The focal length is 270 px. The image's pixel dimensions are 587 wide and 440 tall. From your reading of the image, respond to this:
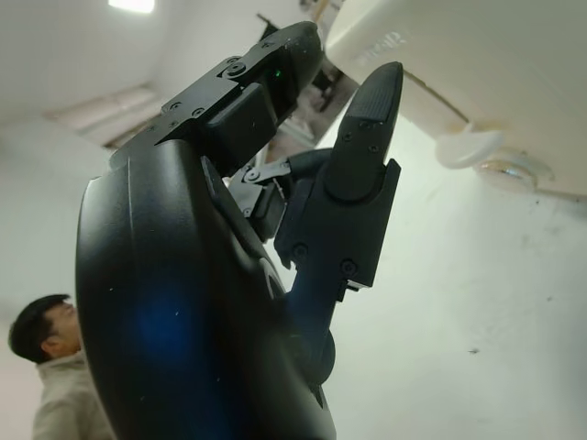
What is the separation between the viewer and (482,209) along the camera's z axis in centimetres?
22.9

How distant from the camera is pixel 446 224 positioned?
0.836 feet

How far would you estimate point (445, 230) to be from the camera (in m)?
0.25

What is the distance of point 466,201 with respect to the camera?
0.25 meters

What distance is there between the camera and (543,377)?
149 mm

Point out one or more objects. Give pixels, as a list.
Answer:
- lever knob (470,147)
- person (55,367)

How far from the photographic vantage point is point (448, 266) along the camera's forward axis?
0.24 metres

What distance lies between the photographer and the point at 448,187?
268 mm

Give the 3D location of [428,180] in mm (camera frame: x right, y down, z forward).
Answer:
(155, -35, 297)

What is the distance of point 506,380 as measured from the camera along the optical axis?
0.17 meters
